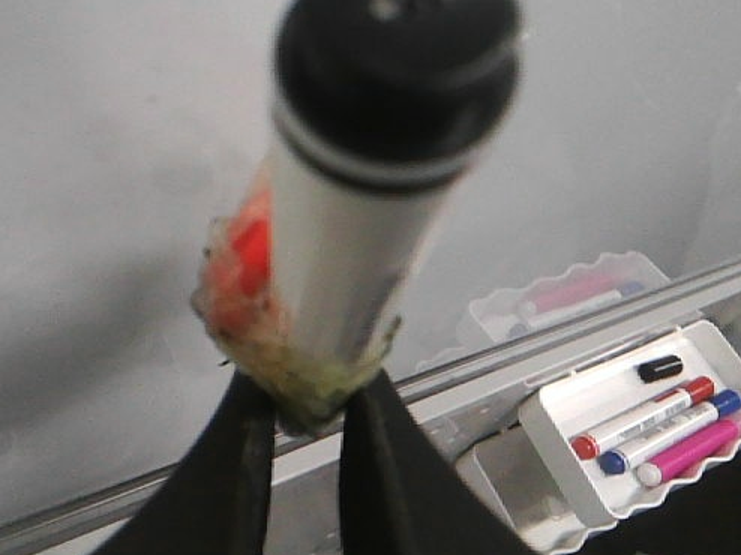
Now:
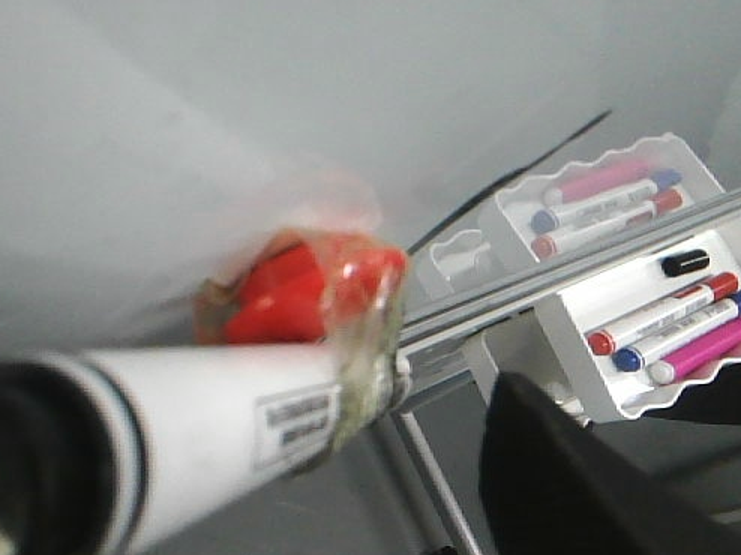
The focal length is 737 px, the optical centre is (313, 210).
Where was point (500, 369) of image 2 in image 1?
[496, 490]
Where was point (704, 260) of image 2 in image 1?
[678, 365]
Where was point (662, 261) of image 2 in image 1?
[637, 368]
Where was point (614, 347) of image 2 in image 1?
[598, 450]
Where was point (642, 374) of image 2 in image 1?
[629, 476]
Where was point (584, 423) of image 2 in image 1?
[584, 539]
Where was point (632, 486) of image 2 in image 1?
on the gripper
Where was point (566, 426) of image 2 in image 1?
on the gripper
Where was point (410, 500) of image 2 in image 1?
out of view
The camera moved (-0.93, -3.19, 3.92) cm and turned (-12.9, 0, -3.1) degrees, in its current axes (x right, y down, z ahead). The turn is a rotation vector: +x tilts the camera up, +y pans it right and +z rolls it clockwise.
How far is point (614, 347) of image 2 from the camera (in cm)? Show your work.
Same point in image 1: (598, 450)
Lens distortion: small
With the camera's turn undone = (598, 450) rotated by (12.9, 0, 3.1) degrees = (576, 290)
Shift in y = 290 - 347 = -57 px
Pixels from centre = 290 - 210 = 80 px
Depth = (focal length * move down - pixels from centre * move ahead) / shift = (737 * (-3.19) - 80 * 3.92) / (-57) = (-2351.03 - 313.6) / (-57) = -2664.63 / (-57) = 46.7 cm
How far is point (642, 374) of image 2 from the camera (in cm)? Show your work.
Same point in image 1: (629, 476)
Lens distortion: small
With the camera's turn undone = (629, 476) rotated by (12.9, 0, 3.1) degrees = (602, 315)
Shift in y = 315 - 374 = -59 px
Pixels from centre = 315 - 210 = 105 px
Depth = (focal length * move down - pixels from centre * move ahead) / shift = (737 * (-3.19) - 105 * 3.92) / (-59) = (-2351.03 - 411.6) / (-59) = -2762.63 / (-59) = 46.8 cm
